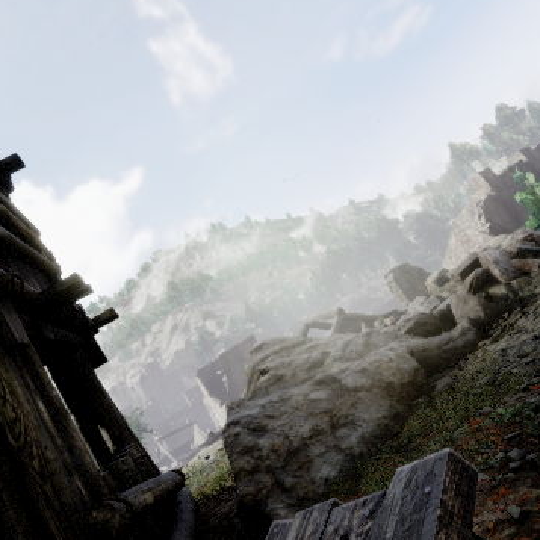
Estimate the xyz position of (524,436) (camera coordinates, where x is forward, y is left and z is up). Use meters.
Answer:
(3.53, -1.57, -1.05)

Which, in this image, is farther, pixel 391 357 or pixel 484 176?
pixel 484 176

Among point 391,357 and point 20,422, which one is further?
point 391,357

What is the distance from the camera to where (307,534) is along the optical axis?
6.50 feet

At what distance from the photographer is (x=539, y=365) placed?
4.66 meters

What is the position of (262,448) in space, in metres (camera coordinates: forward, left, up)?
(4.95, 0.12, -1.73)

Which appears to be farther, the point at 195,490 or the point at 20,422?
the point at 195,490

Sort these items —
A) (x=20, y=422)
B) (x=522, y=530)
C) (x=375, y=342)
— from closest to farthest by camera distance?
(x=522, y=530) → (x=20, y=422) → (x=375, y=342)

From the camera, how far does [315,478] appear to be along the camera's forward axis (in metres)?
4.61

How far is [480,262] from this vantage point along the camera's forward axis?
8784mm

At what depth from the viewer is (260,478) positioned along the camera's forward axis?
4681 millimetres

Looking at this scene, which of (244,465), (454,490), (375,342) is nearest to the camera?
(454,490)

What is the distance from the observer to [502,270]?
789cm

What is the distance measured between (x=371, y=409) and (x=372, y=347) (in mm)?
1643

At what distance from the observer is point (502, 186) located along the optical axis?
40.0m

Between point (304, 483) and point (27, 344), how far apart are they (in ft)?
8.83

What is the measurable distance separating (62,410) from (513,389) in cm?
367

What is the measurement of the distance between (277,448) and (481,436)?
1923 mm

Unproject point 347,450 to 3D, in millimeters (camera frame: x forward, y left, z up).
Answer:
(4851, -664, -1657)

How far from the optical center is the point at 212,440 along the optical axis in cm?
3505

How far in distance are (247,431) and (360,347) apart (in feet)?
7.43

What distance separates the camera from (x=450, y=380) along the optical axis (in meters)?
5.70

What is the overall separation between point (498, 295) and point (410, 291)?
24.1 meters
